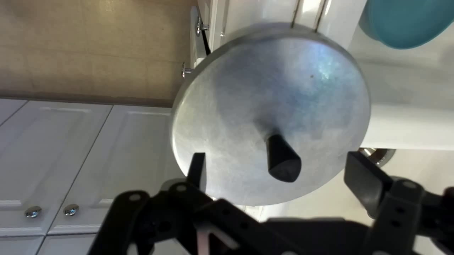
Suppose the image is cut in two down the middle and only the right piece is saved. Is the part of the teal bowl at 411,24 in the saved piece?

Yes.

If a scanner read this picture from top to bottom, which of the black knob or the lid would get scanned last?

The black knob.

